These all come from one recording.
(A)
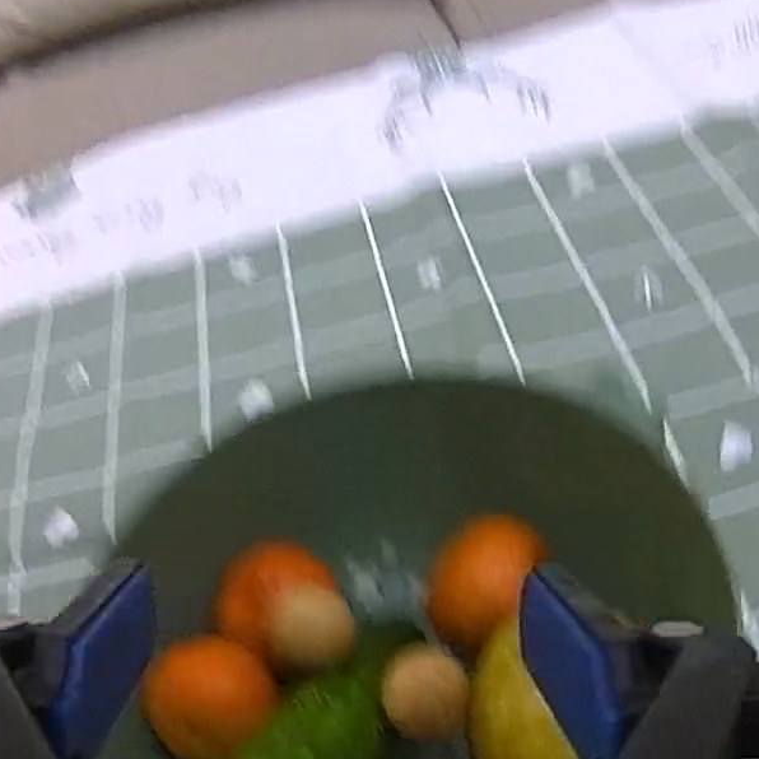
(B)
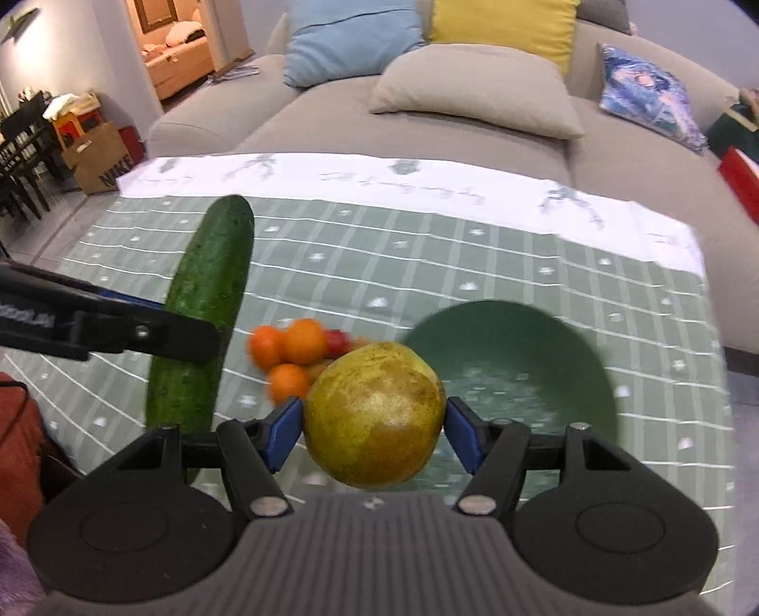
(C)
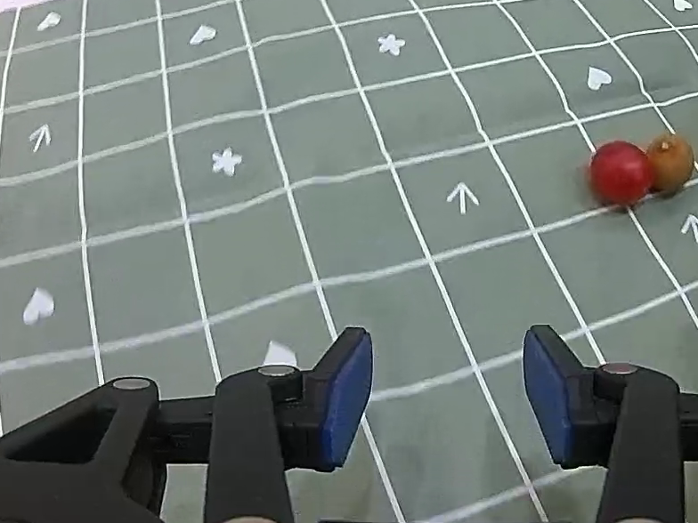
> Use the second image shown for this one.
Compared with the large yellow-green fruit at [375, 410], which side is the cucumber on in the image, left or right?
Left.
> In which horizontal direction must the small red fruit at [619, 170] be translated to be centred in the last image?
Left.
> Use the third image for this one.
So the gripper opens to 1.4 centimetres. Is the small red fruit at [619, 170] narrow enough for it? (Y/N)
N.
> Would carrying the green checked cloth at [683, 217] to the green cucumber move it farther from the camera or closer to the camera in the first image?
Closer.
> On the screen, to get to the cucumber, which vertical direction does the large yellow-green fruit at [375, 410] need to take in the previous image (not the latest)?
Up.
